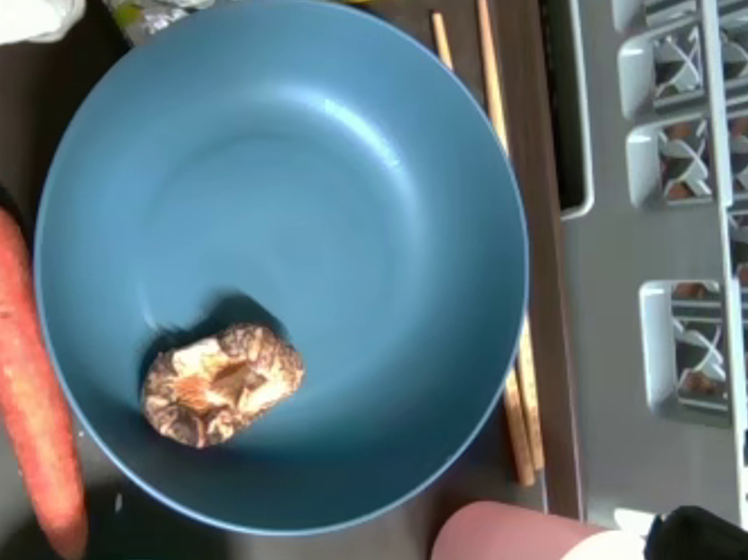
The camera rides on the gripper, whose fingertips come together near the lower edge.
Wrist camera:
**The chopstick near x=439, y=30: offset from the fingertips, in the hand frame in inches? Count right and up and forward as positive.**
(2.4, 1.1, 11.8)

